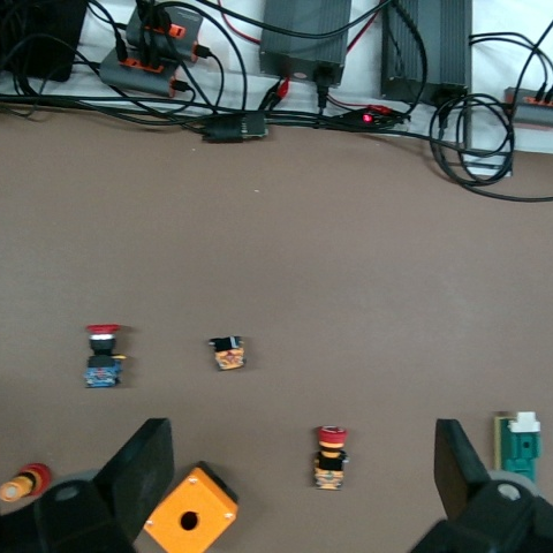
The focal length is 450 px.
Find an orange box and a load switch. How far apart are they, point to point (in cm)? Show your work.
Orange box: at (190, 519), depth ≈ 51.4 cm
Load switch: at (520, 444), depth ≈ 59.0 cm
Gap in the image plane ≈ 41.7 cm
Depth gap = 59.0 - 51.4 = 7.6 cm
Total distance = sqrt(gap in the image plane^2 + depth gap^2) = sqrt(41.7^2 + 7.6^2) = 42.4 cm
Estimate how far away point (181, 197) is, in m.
0.614
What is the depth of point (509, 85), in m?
0.713
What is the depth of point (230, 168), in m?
0.628
